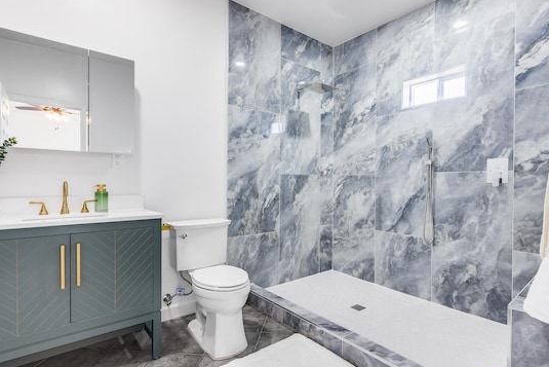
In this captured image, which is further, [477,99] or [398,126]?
[398,126]

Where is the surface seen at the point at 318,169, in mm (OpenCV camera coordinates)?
(481, -154, 3278)

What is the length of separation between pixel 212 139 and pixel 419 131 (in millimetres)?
1735

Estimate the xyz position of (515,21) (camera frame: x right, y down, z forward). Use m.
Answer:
(1.66, -1.12, 2.01)

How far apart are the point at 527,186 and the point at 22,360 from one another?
3.18 m

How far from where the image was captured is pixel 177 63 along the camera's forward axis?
2.36 metres

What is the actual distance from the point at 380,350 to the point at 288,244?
1.48m

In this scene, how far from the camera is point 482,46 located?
2.17 meters

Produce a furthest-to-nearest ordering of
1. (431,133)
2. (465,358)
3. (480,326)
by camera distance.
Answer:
(431,133), (480,326), (465,358)

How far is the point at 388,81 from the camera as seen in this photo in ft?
9.12

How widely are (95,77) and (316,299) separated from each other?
231 centimetres

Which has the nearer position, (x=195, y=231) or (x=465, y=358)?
(x=465, y=358)

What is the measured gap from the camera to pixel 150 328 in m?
1.96

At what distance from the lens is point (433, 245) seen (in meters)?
2.44

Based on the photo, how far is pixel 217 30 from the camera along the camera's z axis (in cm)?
255

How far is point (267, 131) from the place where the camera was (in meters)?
2.84

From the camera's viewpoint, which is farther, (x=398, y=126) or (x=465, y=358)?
(x=398, y=126)

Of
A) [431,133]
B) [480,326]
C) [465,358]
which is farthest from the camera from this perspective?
[431,133]

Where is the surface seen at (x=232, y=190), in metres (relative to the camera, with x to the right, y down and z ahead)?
(-0.35, 0.06, 2.63)

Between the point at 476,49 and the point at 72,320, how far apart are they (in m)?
3.09

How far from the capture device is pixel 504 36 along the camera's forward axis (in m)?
2.06

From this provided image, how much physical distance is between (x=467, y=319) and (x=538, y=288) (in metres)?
1.62

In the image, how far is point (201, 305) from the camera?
1.92 meters
